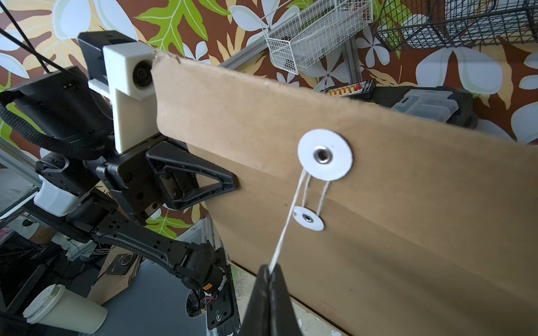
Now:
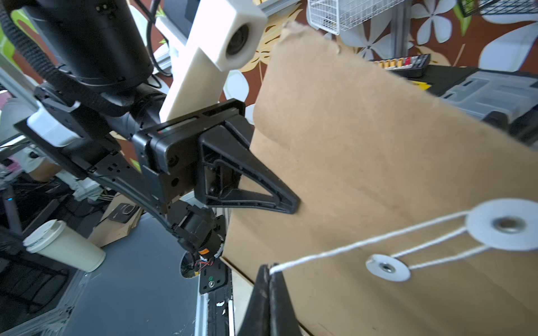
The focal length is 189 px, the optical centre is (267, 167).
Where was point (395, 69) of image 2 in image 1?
[349, 94]
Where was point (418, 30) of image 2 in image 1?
[365, 56]
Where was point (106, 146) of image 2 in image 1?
[105, 206]
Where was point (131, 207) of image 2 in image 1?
[129, 257]
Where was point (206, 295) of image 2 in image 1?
[215, 330]
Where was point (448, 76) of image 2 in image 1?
[390, 96]
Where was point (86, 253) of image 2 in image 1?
[88, 314]
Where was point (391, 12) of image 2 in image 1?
[340, 47]
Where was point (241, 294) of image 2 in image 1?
hidden
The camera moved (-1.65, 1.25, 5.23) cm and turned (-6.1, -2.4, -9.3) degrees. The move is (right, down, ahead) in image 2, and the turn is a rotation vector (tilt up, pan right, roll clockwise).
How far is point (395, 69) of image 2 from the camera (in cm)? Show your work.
Match in image 1: (349, 94)
Lens distortion: small, but non-square pixels can throw off triangulation
Estimated depth ≈ 43.3 cm
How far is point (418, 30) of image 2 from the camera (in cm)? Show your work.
Match in image 1: (365, 56)
Lens distortion: small, but non-square pixels can throw off triangulation
Estimated depth ≈ 56.4 cm
